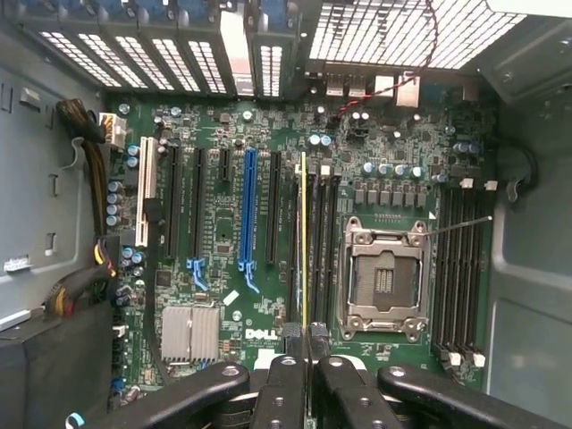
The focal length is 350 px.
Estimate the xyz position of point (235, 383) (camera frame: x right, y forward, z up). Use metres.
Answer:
(-0.013, 0.094, -0.044)

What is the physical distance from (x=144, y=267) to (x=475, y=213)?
28.0cm

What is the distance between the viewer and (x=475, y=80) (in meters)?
0.270

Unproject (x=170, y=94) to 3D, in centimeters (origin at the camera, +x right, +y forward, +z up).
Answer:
(-9.3, 28.4, 10.1)

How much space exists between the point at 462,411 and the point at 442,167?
247 millimetres

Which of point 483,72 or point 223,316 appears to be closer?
point 483,72

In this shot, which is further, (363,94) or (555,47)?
(363,94)

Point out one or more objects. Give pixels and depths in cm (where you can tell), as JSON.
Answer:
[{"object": "ram", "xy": [304, 234]}, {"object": "motherboard", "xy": [393, 134], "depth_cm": 28.4}, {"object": "ribbed silver heatsink", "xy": [189, 333], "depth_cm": 28.1}, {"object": "square metal CPU socket", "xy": [386, 284], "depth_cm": 29.3}]

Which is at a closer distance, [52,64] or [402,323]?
[52,64]

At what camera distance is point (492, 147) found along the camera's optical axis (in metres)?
0.298

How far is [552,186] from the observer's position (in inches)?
9.58

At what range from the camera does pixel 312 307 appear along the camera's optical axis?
291mm

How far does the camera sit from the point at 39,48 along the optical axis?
0.205 metres

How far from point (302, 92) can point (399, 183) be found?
11.1cm

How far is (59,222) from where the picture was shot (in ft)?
0.775

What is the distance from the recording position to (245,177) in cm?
28.2

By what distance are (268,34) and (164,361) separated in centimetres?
25.2

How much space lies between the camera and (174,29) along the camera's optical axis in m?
0.181
